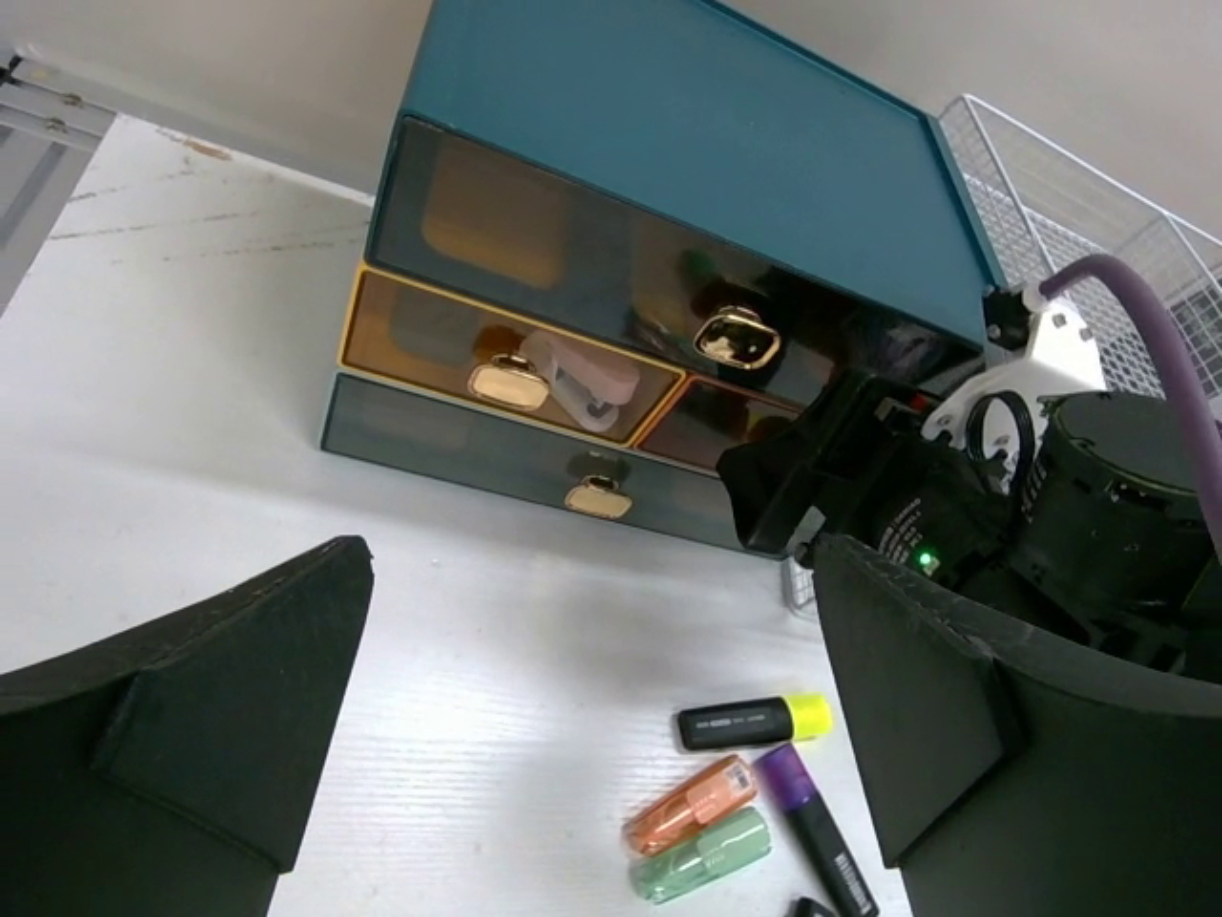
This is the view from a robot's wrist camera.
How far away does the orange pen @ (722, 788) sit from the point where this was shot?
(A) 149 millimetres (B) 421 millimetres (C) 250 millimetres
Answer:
B
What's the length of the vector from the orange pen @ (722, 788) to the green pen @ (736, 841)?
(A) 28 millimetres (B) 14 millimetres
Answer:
A
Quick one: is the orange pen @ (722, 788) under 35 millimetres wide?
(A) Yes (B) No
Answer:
A
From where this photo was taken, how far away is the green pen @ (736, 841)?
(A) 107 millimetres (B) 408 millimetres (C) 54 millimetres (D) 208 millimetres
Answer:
B
